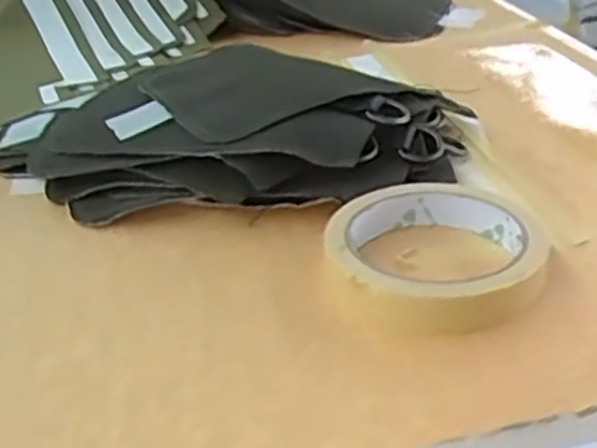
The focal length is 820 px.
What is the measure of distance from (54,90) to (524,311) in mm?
380

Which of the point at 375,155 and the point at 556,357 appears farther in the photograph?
the point at 375,155

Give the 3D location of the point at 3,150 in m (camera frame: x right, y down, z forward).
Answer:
(-0.173, -0.043, 0.484)

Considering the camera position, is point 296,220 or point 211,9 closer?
point 296,220

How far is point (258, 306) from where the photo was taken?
360 millimetres

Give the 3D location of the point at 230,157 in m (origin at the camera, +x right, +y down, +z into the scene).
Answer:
(-0.035, -0.034, 0.417)

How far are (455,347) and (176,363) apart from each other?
11.1cm

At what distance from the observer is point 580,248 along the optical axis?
1.243ft

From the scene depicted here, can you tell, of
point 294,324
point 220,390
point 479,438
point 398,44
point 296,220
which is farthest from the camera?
point 398,44

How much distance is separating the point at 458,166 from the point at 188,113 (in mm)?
155

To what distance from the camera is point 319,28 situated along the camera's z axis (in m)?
0.70

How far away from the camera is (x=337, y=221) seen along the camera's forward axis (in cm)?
37.9

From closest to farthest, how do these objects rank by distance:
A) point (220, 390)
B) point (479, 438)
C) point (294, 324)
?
point (479, 438) → point (220, 390) → point (294, 324)

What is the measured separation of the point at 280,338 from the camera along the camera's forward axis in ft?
1.10

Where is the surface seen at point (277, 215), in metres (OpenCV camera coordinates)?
(-0.011, -0.004, 0.407)

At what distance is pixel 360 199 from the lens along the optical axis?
391 millimetres

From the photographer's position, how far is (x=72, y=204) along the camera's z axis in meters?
0.43

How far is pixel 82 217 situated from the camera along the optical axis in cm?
42.6

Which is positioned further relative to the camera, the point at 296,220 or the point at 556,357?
the point at 296,220

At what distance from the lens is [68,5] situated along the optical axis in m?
0.70

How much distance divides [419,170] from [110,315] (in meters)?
0.17

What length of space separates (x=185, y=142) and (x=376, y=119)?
10.2 centimetres

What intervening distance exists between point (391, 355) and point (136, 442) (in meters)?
0.10
